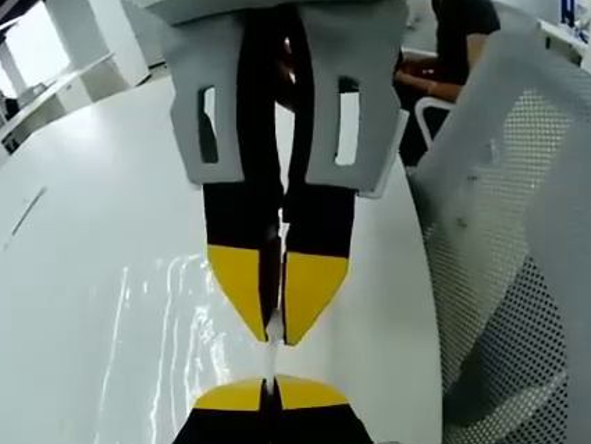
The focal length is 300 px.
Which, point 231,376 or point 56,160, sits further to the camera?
point 56,160

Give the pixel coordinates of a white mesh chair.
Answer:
[561,309]

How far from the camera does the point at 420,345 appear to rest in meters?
0.163

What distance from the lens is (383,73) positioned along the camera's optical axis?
7.9cm

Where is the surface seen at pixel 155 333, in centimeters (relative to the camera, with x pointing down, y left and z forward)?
(8.3, 10.5, 19.2)

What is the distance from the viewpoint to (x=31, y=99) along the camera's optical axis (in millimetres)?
2283

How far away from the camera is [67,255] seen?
266mm

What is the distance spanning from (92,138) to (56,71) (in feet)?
13.144

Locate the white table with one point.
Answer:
(20, 368)

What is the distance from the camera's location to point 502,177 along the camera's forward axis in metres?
0.170

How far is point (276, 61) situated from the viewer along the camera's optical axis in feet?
0.340

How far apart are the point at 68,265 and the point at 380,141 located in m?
0.332

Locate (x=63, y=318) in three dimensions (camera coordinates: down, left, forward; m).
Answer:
(0.090, 0.223, 0.208)

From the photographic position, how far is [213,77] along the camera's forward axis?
0.088 meters

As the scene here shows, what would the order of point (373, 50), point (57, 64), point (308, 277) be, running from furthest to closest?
point (57, 64) → point (308, 277) → point (373, 50)

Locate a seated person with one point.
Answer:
(459, 10)

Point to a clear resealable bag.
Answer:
[175,306]

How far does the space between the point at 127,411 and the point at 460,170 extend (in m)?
0.315

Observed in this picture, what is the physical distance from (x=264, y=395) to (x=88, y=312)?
0.219 meters

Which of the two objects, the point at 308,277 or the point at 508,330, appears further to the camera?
the point at 508,330

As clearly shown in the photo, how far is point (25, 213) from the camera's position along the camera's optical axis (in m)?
0.361
